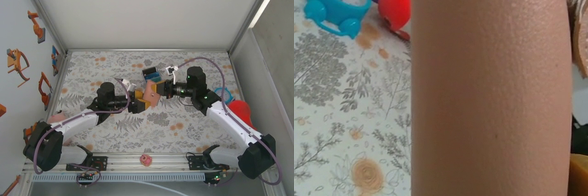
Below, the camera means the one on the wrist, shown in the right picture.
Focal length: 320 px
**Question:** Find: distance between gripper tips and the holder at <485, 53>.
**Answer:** Around 54 millimetres, I'd say.

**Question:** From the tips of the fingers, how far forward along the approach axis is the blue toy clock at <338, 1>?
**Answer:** About 425 millimetres, forward only.

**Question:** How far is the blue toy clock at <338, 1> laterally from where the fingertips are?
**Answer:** I'd say 115 millimetres to the left.

